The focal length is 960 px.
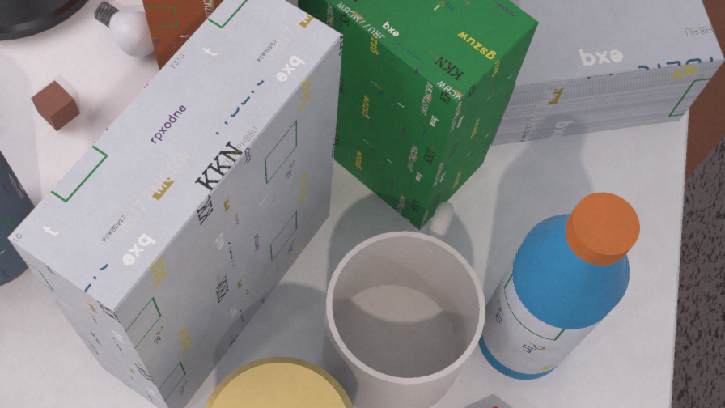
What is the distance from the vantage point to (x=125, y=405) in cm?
54.8

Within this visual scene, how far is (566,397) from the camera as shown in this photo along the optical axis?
56.6 centimetres

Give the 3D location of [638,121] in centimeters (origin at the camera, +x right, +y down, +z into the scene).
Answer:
(18.4, -5.5, 63.8)

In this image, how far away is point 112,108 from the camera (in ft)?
2.054

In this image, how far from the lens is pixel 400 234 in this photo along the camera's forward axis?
513 mm

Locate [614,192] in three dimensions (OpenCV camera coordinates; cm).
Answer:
(16.4, -0.8, 62.4)

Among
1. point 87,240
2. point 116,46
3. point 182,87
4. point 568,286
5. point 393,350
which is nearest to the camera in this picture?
point 87,240

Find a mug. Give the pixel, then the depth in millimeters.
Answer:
[402,317], 576 millimeters

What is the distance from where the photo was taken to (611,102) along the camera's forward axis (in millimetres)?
605

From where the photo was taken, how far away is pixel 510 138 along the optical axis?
0.627m

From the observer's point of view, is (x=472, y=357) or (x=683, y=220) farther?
(x=683, y=220)

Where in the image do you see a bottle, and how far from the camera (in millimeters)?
[559, 286], 449 millimeters

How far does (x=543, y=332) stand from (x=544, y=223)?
0.058 metres

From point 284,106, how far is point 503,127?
239 mm

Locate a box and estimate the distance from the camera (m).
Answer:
[194, 198], 0.384 m

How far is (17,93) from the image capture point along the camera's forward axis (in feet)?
2.054

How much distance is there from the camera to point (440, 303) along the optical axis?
1.885 ft

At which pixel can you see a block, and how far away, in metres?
[55,105], 0.603 metres

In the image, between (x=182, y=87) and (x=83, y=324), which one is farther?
(x=83, y=324)

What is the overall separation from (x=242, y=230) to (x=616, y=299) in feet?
0.597

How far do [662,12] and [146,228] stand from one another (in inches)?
14.41
